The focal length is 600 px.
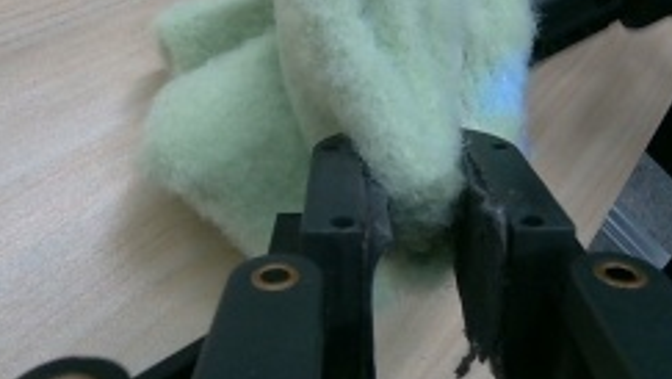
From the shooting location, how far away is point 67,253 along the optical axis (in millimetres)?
125

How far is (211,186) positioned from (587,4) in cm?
11.3

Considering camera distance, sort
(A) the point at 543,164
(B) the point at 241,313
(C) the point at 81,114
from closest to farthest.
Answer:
(B) the point at 241,313 < (C) the point at 81,114 < (A) the point at 543,164

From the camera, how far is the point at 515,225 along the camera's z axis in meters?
0.070

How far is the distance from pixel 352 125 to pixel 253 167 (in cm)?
2.1

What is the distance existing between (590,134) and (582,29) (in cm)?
7.4

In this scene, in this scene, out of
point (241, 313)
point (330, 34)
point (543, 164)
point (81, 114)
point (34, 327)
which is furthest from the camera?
point (543, 164)

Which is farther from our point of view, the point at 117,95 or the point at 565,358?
the point at 117,95

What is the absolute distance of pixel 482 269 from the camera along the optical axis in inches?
3.16

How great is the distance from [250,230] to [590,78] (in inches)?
7.39

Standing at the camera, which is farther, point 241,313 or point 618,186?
point 618,186

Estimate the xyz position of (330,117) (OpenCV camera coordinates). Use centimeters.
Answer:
(-0.1, -1.1, 9.0)

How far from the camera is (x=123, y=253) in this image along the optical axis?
13.0cm

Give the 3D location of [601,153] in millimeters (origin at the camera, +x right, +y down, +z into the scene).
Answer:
(99, -13, 219)

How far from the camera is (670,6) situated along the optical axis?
14.8cm

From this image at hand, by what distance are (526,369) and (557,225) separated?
1.8 centimetres

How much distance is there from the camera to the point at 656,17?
15.2cm

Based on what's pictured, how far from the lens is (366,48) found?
8.7 cm

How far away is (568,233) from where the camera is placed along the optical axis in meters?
0.069

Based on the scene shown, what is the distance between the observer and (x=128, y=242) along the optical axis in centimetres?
13.1

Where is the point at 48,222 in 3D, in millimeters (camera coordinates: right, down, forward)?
(-59, 7, 126)

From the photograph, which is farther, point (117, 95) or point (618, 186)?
point (618, 186)

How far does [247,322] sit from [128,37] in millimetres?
116
